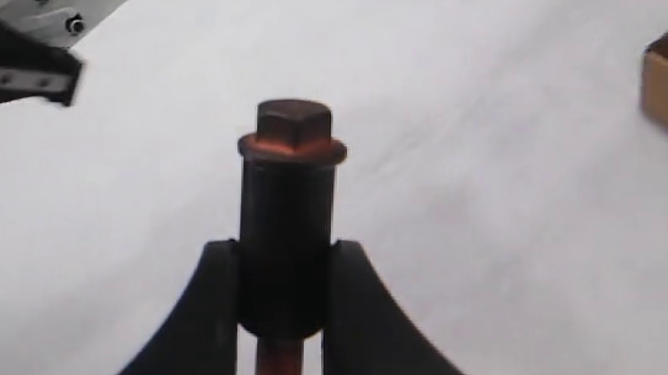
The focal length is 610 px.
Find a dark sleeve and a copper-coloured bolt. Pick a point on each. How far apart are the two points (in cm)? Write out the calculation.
Dark sleeve: at (287, 237), depth ≈ 10.6 cm
Copper-coloured bolt: at (293, 129), depth ≈ 10.4 cm
Difference in the image plane ≈ 1.9 cm
Depth difference = 10.6 − 10.4 = 0.2 cm
Distance = √(difference in the image plane² + depth difference²) = √(1.9² + 0.2²) = 1.9 cm
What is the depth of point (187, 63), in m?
0.554
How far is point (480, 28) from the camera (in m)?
0.434
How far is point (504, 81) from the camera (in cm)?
39.9
